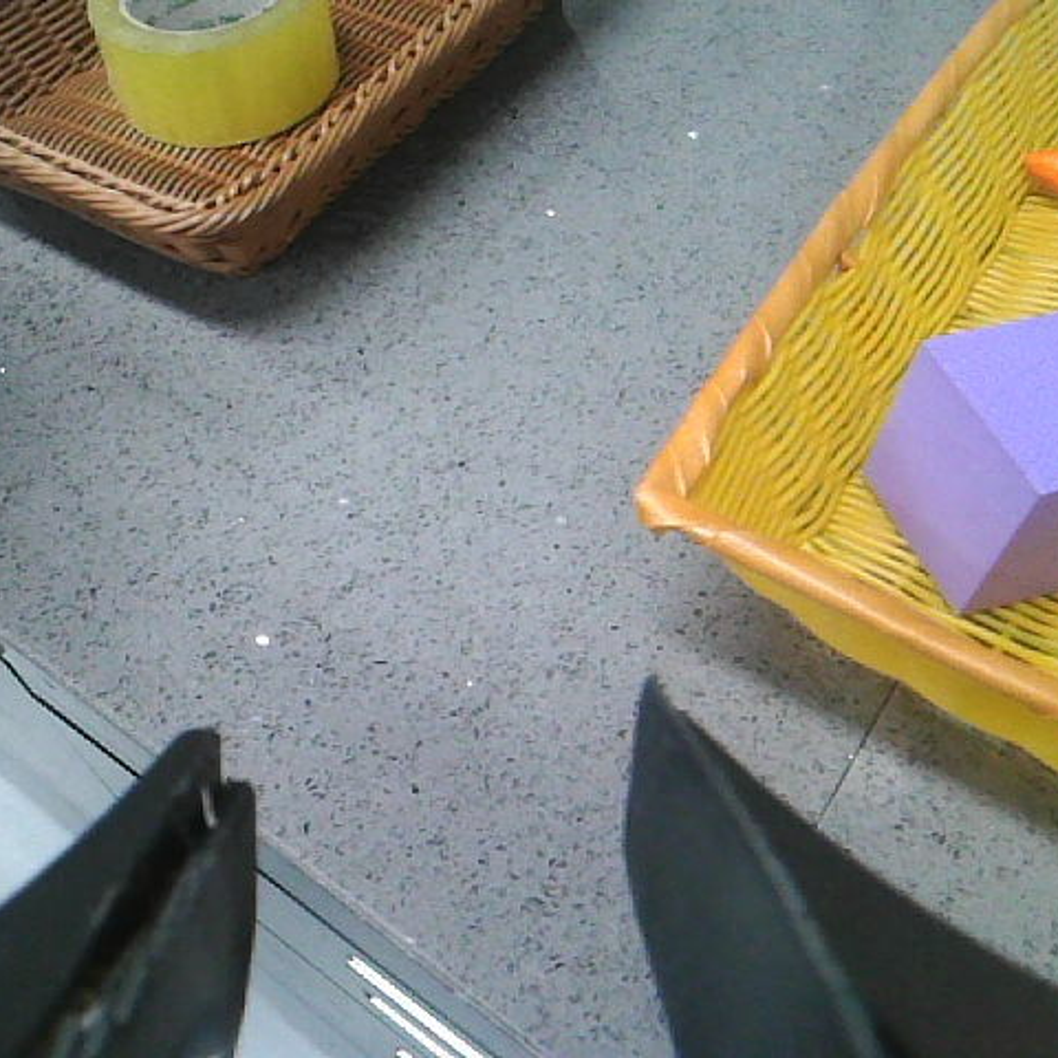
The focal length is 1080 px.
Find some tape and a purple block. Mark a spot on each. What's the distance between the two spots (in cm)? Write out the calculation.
Tape: pixel (214, 62), depth ≈ 48.1 cm
Purple block: pixel (1015, 455), depth ≈ 29.2 cm
Gap across the image ≈ 30.7 cm
Depth gap = 48.1 − 29.2 = 18.9 cm
Distance = √(gap across the image² + depth gap²) = √(30.7² + 18.9²) = 36.1 cm
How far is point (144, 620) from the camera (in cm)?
37.9
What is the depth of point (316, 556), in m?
0.389
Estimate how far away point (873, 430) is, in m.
0.374
